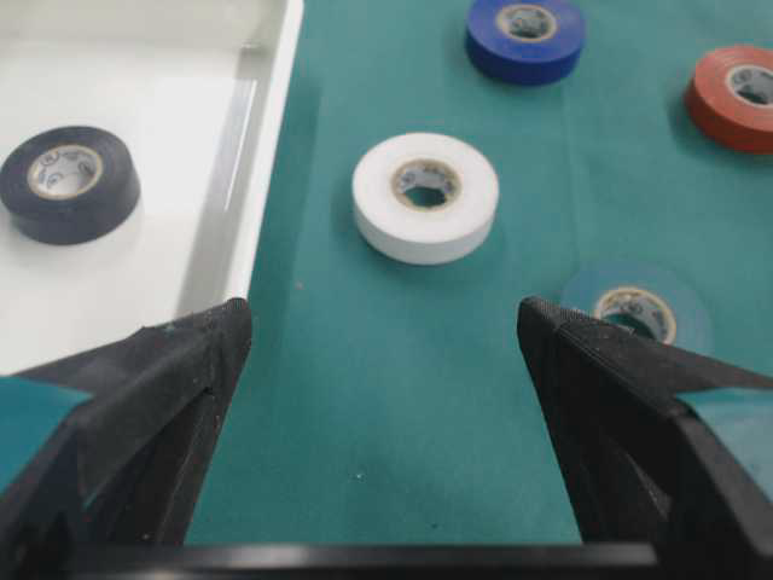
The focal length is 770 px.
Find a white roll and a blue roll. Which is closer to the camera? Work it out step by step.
White roll: pixel (441, 228), depth ≈ 38.4 cm
Blue roll: pixel (522, 42), depth ≈ 46.7 cm
Compare the depths: 38.4 < 46.7
Answer: white roll
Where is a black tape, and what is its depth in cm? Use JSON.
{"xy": [65, 196], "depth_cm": 38.5}
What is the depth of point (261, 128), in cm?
39.0
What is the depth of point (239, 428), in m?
0.340
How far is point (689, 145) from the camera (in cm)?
44.7
